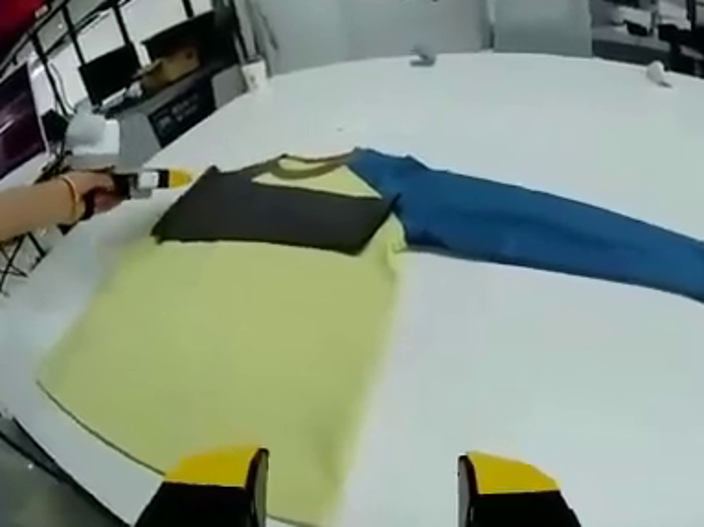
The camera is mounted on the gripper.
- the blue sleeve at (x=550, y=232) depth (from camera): 32.2 centimetres
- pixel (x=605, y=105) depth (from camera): 54.8 centimetres
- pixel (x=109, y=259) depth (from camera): 47.2 centimetres
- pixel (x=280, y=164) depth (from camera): 54.4 centimetres
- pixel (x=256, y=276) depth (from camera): 36.3 centimetres
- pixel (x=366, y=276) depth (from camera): 33.0 centimetres
